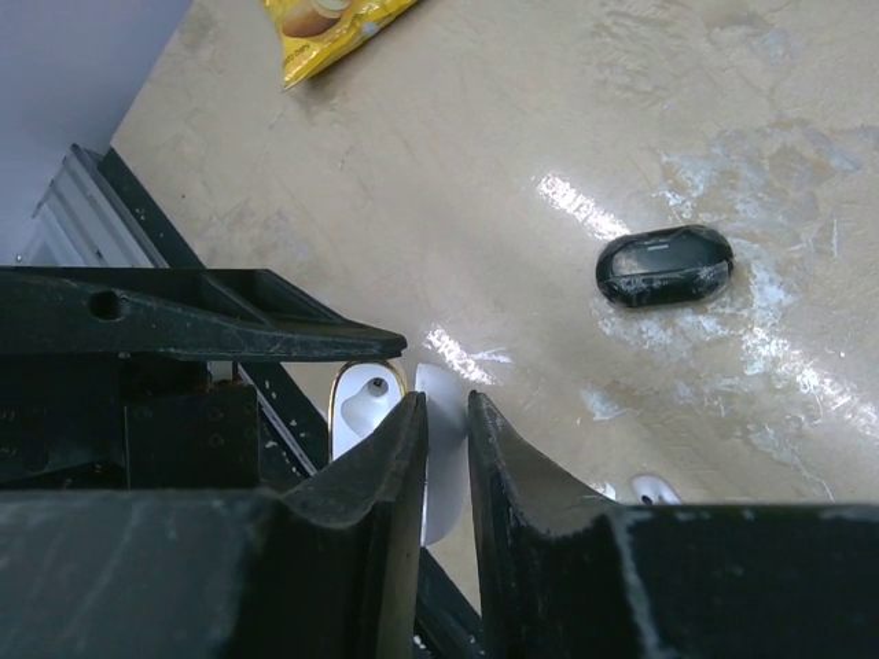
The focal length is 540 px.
In the pointing direction, the distance still to close between the jaws and the yellow chip bag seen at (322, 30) is 13.9 inches.
To be in line with the yellow chip bag, the fingertips should slide 3.8 inches left.
